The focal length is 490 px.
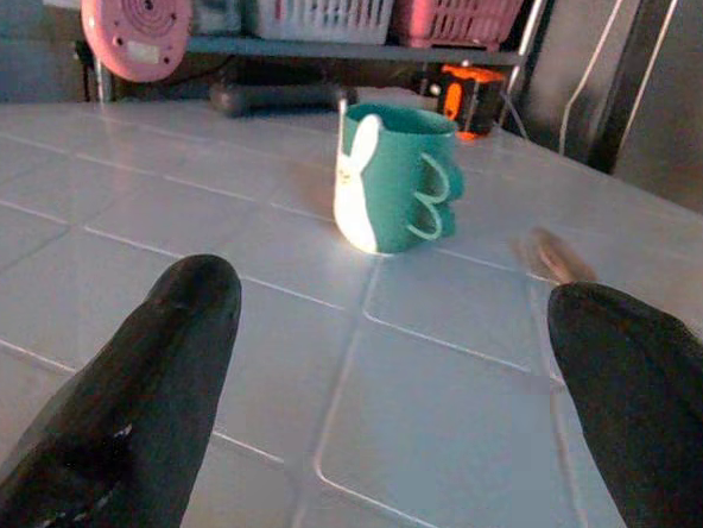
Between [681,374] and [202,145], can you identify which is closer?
[681,374]

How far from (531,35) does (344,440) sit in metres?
0.895

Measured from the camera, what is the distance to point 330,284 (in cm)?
30.9

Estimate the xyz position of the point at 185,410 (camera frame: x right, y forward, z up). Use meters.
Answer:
(-0.025, 0.073, -0.022)

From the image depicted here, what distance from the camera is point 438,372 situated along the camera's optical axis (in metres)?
0.250

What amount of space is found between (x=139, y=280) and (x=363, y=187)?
151 millimetres

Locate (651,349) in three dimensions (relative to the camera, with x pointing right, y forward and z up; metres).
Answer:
(0.045, 0.070, -0.013)

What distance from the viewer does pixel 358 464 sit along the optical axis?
0.198 meters

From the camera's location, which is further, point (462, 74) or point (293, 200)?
point (462, 74)

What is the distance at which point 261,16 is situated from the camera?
0.659 metres

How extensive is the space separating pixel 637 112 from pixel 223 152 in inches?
27.40

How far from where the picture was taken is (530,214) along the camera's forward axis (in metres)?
0.446

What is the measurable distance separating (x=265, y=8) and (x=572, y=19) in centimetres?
54.3

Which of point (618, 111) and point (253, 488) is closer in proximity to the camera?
point (253, 488)

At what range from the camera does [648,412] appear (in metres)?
0.069

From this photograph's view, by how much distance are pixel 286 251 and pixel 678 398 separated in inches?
11.52

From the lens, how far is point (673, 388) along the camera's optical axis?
0.064 meters

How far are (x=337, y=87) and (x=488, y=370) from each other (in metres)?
0.520

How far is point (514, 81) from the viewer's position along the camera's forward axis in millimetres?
916

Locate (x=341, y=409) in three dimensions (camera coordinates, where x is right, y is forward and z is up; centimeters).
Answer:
(-0.5, 22.2, -6.7)

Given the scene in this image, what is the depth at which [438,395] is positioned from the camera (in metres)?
0.236

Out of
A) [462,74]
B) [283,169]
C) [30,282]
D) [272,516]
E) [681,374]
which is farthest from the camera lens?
[462,74]

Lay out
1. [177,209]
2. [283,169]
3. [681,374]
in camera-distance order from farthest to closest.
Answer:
1. [283,169]
2. [177,209]
3. [681,374]
